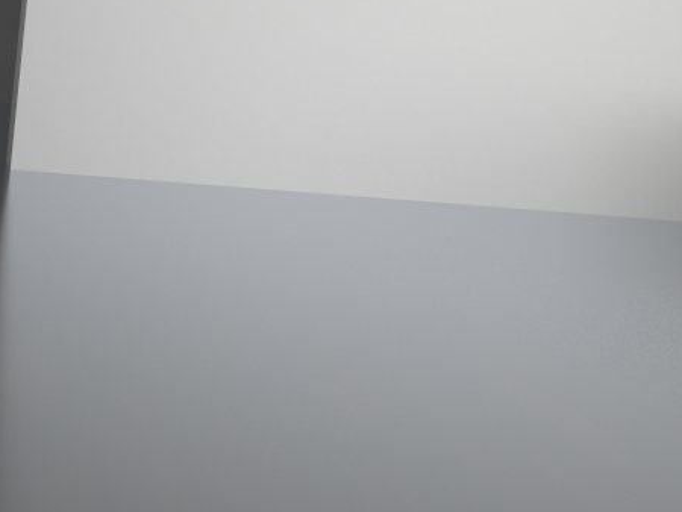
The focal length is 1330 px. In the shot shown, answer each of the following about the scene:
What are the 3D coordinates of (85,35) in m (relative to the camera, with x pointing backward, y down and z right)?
(-4.92, -0.82, -0.95)

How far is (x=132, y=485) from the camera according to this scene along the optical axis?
1.67 metres

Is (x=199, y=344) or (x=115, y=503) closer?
(x=115, y=503)

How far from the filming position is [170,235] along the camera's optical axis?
374 cm

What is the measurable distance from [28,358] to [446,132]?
337 cm

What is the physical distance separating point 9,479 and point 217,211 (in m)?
2.77

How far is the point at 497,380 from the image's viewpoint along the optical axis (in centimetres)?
244

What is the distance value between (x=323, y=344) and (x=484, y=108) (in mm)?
3015

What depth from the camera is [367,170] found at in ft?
17.5

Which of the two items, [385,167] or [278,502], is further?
[385,167]

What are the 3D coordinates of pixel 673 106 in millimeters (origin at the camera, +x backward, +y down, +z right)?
(-5677, -639, 1422)

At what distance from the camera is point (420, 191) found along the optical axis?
213 inches

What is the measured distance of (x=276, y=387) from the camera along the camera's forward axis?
2.22 metres

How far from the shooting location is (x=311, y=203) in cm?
490

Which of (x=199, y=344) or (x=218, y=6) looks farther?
(x=218, y=6)

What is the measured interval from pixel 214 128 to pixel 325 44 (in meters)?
0.55

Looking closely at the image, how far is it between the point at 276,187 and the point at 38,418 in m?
3.37

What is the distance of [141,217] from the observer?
13.3ft

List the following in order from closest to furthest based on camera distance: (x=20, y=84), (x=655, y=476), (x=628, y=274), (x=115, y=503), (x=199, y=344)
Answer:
1. (x=115, y=503)
2. (x=655, y=476)
3. (x=199, y=344)
4. (x=628, y=274)
5. (x=20, y=84)

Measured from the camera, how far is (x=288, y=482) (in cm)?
175

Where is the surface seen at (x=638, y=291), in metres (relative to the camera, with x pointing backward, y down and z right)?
(-3.67, 0.09, 0.81)

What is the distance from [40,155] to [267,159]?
871 millimetres

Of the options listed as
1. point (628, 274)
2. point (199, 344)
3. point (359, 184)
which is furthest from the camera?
point (359, 184)
